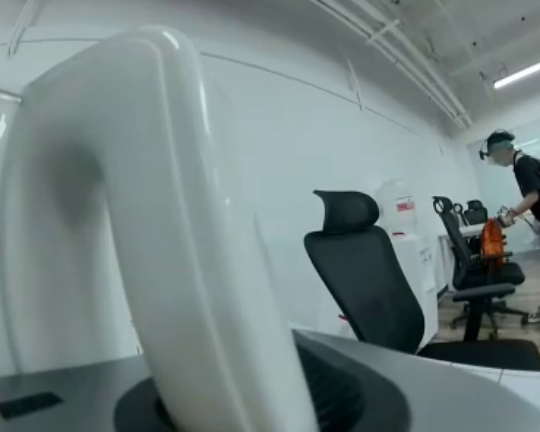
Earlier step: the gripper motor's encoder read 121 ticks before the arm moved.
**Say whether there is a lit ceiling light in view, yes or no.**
Yes, a ceiling light is lit at the upper right.

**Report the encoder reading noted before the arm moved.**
The encoder read 121 ticks before the arm moved.

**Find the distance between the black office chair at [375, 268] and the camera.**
0.76 m

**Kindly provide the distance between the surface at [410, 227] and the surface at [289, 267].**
1.07 m

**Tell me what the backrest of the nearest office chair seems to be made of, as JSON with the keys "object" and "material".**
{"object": "office chair backrest", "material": "mesh fabric"}

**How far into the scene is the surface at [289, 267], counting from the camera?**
1.18 m

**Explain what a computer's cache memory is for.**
Cache memory keeps frequently used data close to the processor so it can be accessed faster.

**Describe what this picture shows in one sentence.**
A wide-angle view of a white-walled office shows a large, glossy white curved object close to the camera, black office chairs, and a person at the right wearing a device on their head.

